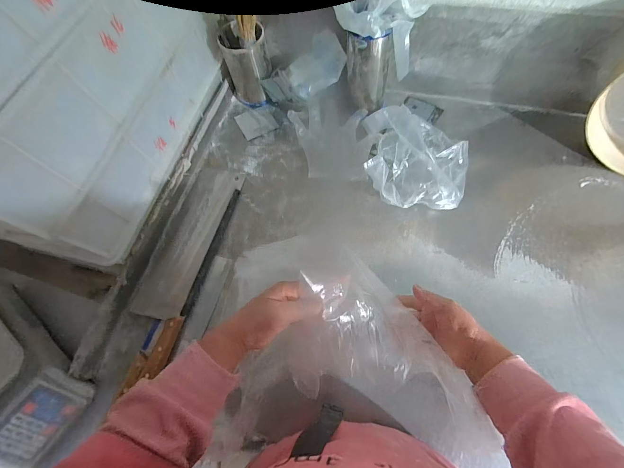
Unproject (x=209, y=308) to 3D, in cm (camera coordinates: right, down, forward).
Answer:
(-19.8, 14.4, 57.1)

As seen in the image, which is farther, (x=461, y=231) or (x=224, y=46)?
(x=224, y=46)

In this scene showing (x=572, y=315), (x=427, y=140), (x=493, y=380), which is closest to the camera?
(x=493, y=380)

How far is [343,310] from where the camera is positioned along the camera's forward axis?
1.182 feet

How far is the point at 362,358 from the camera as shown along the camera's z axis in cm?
37.3

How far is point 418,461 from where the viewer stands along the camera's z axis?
306 mm

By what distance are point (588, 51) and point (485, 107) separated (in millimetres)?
196

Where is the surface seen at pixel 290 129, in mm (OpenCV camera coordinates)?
(-52, -258, 730)

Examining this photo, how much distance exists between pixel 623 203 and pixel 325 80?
2.199ft

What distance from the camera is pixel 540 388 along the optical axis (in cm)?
32.2

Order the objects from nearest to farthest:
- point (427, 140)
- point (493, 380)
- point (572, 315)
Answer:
point (493, 380) < point (572, 315) < point (427, 140)

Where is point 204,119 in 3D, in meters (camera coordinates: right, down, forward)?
(-0.262, -0.279, 0.719)

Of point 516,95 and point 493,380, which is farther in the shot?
point 516,95

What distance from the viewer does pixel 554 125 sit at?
2.248 ft

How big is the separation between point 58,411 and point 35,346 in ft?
0.389

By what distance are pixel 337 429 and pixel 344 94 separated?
65.5cm

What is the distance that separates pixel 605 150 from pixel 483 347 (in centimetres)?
58.3

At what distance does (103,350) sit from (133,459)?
0.353 meters

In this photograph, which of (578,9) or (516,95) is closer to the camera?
(578,9)

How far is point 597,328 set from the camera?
0.504 meters

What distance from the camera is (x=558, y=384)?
474 millimetres

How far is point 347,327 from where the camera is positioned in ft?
1.181

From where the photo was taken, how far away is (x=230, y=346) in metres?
0.328
